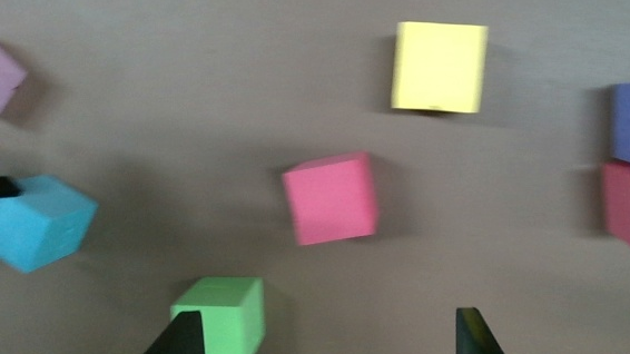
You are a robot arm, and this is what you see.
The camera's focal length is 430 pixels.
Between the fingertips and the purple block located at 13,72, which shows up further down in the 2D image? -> In the 2D image, the fingertips appear further down.
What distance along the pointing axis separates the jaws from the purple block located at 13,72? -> Approx. 27.5 cm.
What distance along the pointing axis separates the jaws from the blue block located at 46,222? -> Approx. 20.4 cm.
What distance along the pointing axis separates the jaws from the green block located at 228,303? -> Approx. 18.9 cm.
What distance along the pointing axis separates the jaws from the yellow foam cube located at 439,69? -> Approx. 15.7 cm.
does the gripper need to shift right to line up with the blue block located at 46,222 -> no
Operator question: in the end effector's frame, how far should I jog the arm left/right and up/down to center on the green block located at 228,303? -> The sideways and vertical offset from the gripper's axis to the green block located at 228,303 is 9.7 cm left and 8.5 cm down.
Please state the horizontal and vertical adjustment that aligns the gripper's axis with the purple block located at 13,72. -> It's 32.7 cm left and 11.3 cm up in the gripper's frame.
